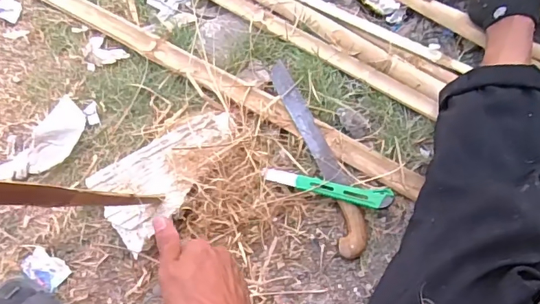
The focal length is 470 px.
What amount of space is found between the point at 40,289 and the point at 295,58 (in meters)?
0.516

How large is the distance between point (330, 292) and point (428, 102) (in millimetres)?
332

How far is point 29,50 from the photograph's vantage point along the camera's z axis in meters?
0.795

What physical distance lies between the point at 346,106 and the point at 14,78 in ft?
1.802

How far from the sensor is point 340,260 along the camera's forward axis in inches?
26.65

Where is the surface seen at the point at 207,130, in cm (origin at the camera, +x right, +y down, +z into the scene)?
(-9.1, -3.2, 67.9)

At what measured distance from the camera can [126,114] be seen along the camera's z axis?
2.404ft

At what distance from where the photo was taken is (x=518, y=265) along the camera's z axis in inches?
17.75

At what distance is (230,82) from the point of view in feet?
2.472

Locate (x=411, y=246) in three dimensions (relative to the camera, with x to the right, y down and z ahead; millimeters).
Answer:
(160, 107, 526)

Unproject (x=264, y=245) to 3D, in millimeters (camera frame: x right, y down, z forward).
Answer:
(-8, 137, 682)

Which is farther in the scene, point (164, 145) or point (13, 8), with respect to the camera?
point (13, 8)

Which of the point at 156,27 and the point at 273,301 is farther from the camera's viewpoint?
the point at 156,27

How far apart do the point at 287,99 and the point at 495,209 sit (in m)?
0.360

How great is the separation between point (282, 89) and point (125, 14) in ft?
1.047

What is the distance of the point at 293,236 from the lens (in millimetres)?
688

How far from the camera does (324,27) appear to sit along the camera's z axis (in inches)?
31.14

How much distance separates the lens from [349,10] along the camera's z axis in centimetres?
82.1

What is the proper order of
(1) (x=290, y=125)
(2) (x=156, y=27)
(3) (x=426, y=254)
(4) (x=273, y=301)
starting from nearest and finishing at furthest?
(3) (x=426, y=254)
(4) (x=273, y=301)
(1) (x=290, y=125)
(2) (x=156, y=27)

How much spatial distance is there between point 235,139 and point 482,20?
45.2cm

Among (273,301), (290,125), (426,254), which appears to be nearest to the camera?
(426,254)

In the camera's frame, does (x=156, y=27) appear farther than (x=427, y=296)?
Yes

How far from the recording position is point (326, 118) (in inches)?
29.16
